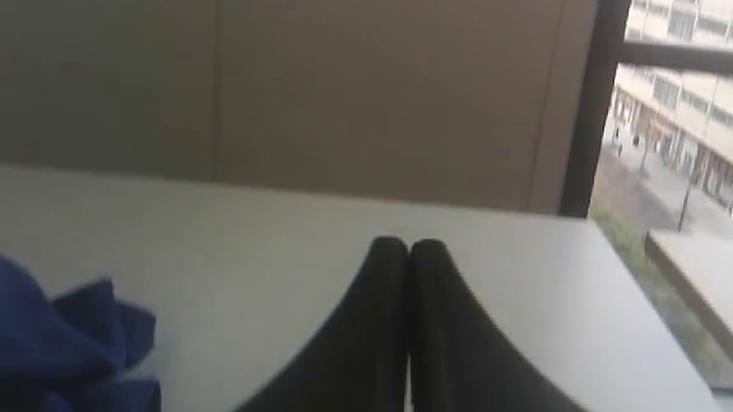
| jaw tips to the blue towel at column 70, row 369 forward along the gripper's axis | 18.9cm. |
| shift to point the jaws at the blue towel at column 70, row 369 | Left 18.8cm; down 18.7cm. |
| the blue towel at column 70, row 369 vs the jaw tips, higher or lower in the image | Lower. |
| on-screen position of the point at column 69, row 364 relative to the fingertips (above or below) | Below. |
